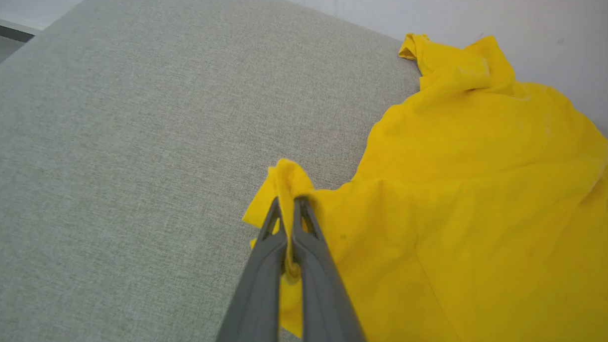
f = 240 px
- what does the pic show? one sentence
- A gripper holding a bit of yellow fabric that's draped across a grey, textured surface.
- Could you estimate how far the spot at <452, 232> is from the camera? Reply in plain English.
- Looks like 0.168 meters.
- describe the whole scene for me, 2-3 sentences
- A dark two-fingered gripper is pinching the edge of a bright yellow piece of fabric, possibly a garment. The fabric lies loosely spread over a flat grey textured surface, running off the right and bottom of the frame. A pale wall or panel is visible behind the surface at the top.
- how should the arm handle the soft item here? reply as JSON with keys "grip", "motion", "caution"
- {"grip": "keep a firm pinch on the fabric between the fingertips", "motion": "lift slowly before moving sideways so the loose part can follow", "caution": "avoid jerking, since the cloth could slip out or bunch up"}
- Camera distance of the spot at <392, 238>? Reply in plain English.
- 0.156 meters or so.
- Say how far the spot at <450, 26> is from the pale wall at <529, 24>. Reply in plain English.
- Estimated: 0.122 meters.
